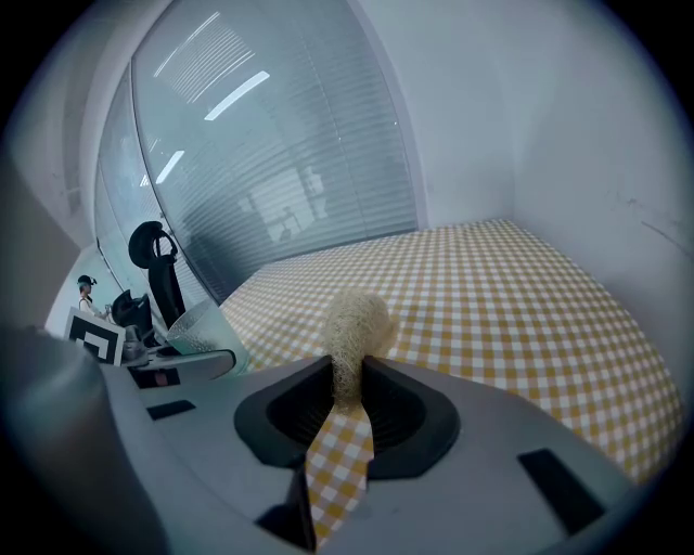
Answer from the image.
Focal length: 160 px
### Pixel (336, 231) and the scrubber near (357, 320): distance? Tell me briefly.
416 millimeters

### What depth would a depth sensor at the camera report for pixel (383, 287)? Tell me briefly.
I'd say 255 millimeters.

### Straight-line distance, pixel (370, 410) to pixel (383, 287)? Tell me briefly.
Straight line: 184 millimeters.

### Work out which of pixel (414, 351) and pixel (370, 410) is closer to the camera. Tell me briefly.
Pixel (370, 410), by the look of it.

### What margin of depth does pixel (482, 260) have over the scrubber near (357, 320)? Tell me briefly.
113 millimeters more distance.

